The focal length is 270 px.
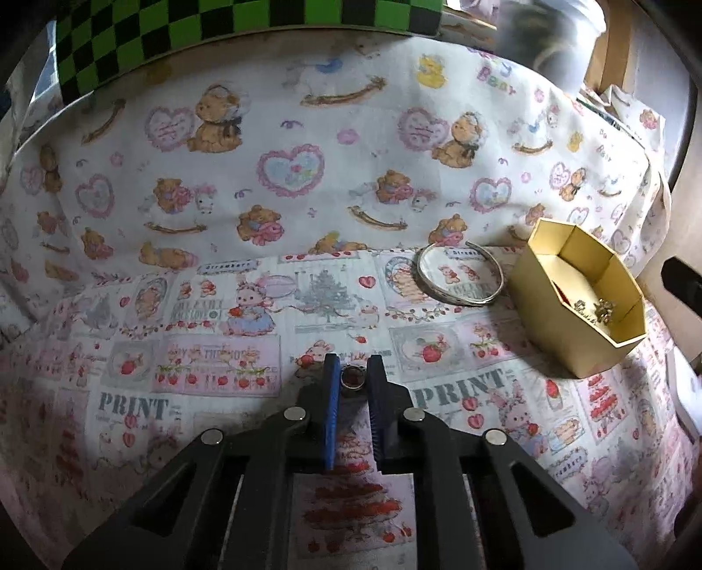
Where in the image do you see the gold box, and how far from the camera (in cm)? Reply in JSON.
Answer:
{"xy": [566, 333], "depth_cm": 11.9}

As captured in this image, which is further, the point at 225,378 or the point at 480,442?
the point at 225,378

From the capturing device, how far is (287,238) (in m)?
0.167

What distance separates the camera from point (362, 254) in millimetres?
181

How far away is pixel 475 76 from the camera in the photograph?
0.312 feet

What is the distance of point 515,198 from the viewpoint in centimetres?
16.4

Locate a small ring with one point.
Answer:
[352,378]

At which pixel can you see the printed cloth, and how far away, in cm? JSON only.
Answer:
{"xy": [175, 359], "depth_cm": 12.0}

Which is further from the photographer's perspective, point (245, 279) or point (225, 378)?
point (245, 279)

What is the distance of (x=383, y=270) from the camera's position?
0.569 ft

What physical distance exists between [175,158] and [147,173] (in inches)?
0.81

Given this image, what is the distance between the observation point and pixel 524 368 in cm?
13.0

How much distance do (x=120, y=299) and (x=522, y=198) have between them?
1.008 feet

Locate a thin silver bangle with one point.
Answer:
[460,276]

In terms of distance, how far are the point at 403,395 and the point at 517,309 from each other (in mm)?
121

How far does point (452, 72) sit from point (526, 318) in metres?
0.153

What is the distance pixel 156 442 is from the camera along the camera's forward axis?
0.089 metres

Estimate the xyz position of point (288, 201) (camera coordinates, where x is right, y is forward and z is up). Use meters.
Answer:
(-0.035, 0.147, 0.053)

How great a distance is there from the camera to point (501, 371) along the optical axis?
0.129 m

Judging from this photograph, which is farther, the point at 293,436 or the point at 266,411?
the point at 266,411

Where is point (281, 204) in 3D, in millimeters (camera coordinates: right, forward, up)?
(-39, 147, 51)
